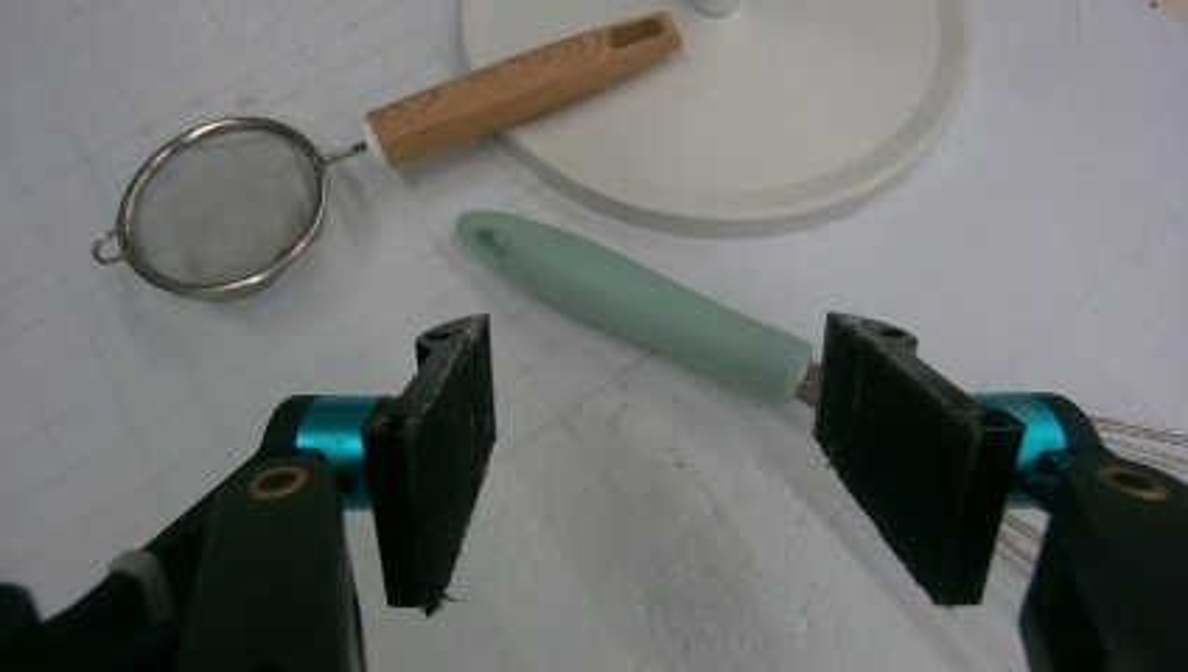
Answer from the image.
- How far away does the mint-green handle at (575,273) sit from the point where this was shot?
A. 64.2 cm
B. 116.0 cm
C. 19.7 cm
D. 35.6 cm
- C.
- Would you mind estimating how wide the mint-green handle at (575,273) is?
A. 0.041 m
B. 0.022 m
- B.
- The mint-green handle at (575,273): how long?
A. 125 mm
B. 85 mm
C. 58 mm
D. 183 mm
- A.
